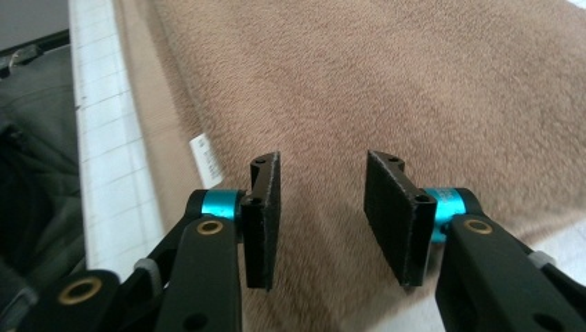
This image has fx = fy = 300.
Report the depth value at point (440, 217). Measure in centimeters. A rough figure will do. 7
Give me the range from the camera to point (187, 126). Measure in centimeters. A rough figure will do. 16
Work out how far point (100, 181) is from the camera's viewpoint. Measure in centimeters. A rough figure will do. 15
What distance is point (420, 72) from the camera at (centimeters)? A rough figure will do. 16
